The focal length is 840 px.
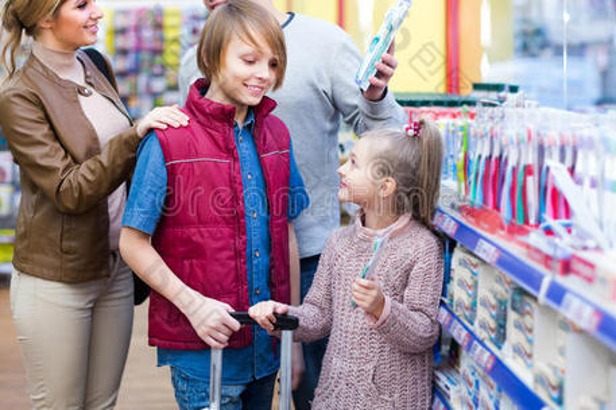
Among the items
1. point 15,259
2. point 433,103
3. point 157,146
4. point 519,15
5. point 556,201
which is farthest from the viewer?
point 519,15

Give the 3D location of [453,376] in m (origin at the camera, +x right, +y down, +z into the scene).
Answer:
(0.42, 0.50, 2.44)

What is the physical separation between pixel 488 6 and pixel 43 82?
300cm

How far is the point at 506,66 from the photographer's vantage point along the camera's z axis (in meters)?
4.82

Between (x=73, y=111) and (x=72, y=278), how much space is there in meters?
0.47

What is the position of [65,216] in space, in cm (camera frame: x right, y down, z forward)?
(-68, 3, 238)

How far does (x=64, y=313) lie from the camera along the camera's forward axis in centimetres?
240

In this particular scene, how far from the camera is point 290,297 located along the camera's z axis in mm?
2337

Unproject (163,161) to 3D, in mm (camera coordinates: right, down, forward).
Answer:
(-357, -108, 2085)

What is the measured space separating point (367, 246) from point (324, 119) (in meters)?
0.64

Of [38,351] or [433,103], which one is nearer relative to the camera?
[38,351]

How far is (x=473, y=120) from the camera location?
90.7 inches

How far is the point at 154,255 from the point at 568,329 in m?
1.00

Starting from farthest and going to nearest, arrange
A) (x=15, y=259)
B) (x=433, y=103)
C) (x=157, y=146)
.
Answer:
(x=433, y=103) → (x=15, y=259) → (x=157, y=146)

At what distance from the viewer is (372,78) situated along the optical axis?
2.42 m

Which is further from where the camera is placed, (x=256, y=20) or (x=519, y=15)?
(x=519, y=15)

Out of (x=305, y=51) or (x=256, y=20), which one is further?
(x=305, y=51)

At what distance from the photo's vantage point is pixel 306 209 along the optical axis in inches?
106

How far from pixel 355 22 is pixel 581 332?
7.15 metres

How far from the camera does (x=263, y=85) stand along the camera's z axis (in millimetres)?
2139

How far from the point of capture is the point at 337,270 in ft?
7.54

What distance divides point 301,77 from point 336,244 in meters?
0.64

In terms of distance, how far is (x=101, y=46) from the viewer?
793 cm
